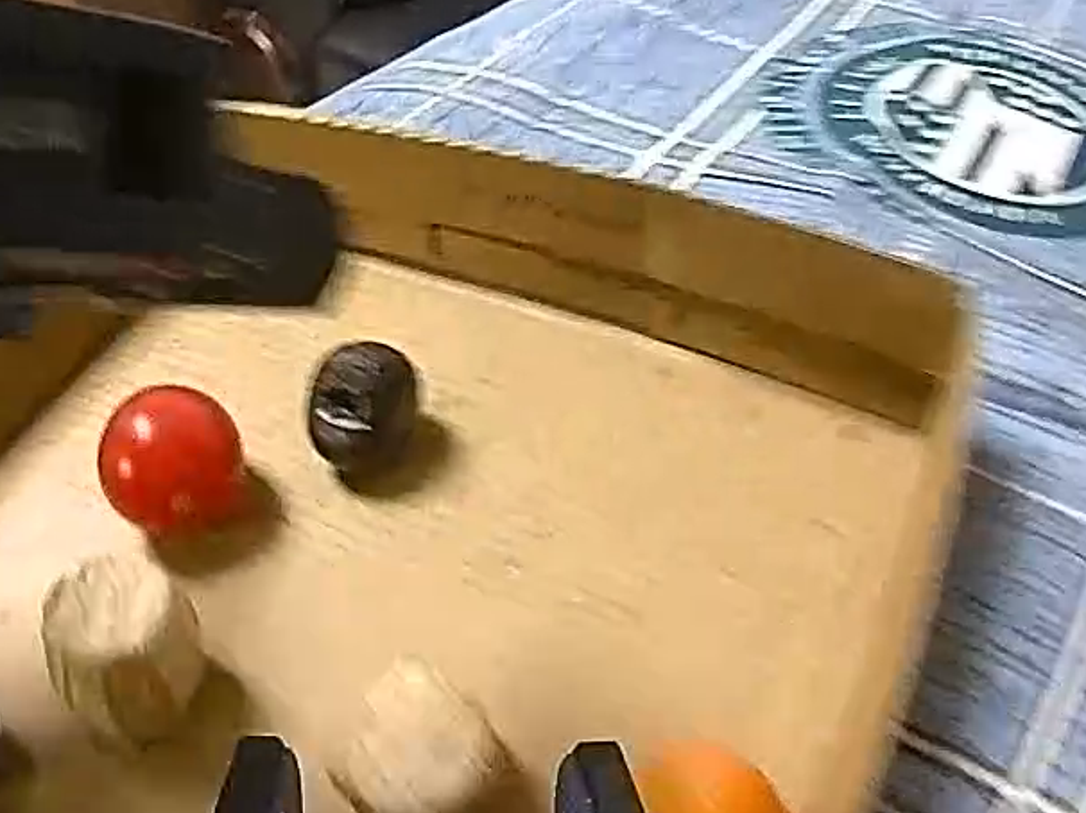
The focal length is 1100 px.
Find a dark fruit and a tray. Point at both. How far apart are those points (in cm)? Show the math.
Dark fruit: at (359, 409), depth ≈ 22.1 cm
Tray: at (687, 489), depth ≈ 22.2 cm
Offset in the image plane ≈ 6.9 cm
Depth offset = 22.2 − 22.1 = 0.1 cm
Total distance = √(offset in the image plane² + depth offset²) = √(6.9² + 0.1²) = 6.9 cm
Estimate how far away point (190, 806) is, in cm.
18.7
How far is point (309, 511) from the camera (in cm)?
22.9
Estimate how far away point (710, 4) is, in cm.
37.5
